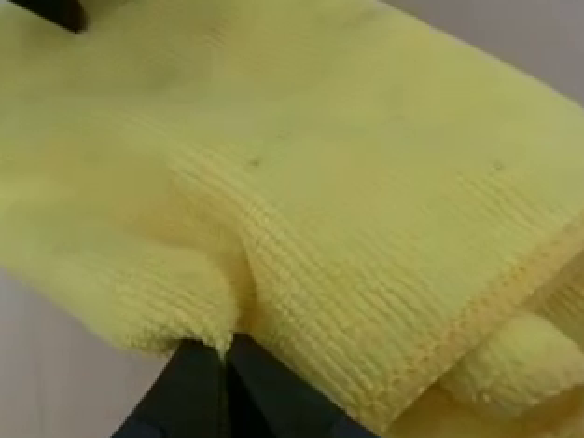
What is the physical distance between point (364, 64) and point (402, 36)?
0.037 feet

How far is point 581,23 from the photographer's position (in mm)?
170

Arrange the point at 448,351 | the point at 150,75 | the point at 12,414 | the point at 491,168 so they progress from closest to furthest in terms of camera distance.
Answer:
the point at 448,351, the point at 491,168, the point at 150,75, the point at 12,414

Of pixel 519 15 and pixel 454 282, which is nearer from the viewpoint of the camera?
pixel 454 282

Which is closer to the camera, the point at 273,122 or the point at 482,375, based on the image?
the point at 482,375

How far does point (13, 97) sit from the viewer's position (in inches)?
7.08

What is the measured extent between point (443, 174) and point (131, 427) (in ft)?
0.31

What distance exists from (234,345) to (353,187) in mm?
53

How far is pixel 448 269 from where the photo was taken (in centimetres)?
12.6

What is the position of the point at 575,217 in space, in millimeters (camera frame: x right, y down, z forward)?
(54, 0, 132)

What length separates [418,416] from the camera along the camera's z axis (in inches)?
5.16

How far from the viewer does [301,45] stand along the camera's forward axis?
0.547ft

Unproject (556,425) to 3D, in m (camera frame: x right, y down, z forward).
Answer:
(0.055, 0.044, 0.138)

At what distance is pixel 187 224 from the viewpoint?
0.14 metres

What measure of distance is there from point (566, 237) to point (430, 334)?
0.114 feet

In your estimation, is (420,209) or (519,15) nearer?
(420,209)

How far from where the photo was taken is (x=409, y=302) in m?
0.12

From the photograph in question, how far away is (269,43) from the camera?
0.17 metres

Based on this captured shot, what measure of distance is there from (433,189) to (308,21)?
0.06 meters

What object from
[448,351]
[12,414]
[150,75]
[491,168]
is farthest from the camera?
[12,414]

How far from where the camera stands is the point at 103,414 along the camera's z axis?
194 mm

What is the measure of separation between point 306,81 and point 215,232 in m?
0.05

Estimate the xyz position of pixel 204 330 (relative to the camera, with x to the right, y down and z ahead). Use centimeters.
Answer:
(-1.5, 1.9, 10.4)
